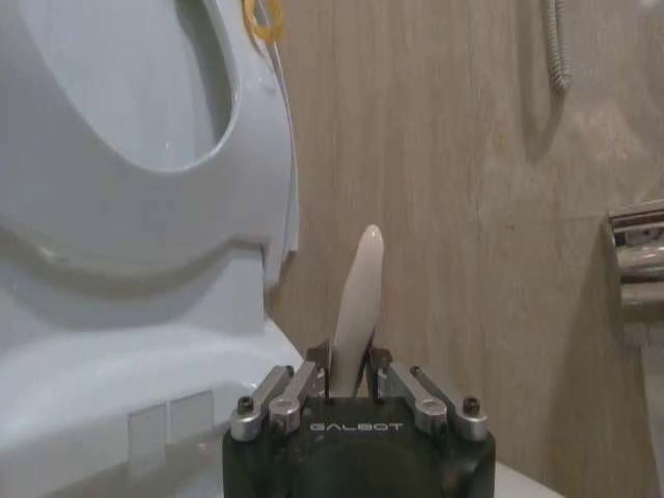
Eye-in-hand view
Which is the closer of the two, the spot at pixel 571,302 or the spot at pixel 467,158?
spot at pixel 571,302

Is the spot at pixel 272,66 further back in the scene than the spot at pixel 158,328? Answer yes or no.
yes

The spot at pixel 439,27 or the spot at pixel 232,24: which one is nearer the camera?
spot at pixel 232,24

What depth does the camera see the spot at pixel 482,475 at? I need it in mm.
109

